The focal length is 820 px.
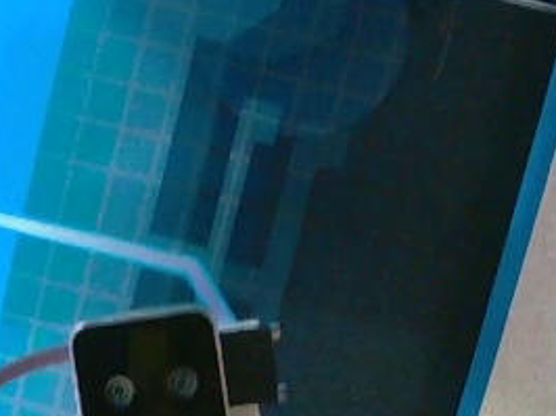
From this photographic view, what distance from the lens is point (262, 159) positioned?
716 mm

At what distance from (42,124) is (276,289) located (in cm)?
24.9

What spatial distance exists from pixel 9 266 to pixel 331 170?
0.961ft

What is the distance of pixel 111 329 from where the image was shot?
225 millimetres

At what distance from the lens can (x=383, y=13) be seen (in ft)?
2.376

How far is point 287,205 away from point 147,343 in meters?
0.494

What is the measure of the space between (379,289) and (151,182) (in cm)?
21.9

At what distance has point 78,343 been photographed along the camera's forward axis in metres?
0.223

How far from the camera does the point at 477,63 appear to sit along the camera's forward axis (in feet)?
2.400

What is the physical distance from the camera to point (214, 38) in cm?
71.2

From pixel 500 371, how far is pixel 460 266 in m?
0.122

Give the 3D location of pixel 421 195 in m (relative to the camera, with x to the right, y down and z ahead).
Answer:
(0.123, -0.010, 0.728)

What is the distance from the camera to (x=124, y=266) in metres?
0.706

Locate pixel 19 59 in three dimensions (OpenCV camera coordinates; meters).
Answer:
(-0.223, -0.128, 0.698)

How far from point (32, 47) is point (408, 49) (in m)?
0.323

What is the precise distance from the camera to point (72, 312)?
2.304ft

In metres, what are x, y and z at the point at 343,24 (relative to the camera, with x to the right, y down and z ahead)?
(0.054, -0.156, 0.721)

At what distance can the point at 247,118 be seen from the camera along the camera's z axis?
28.13 inches
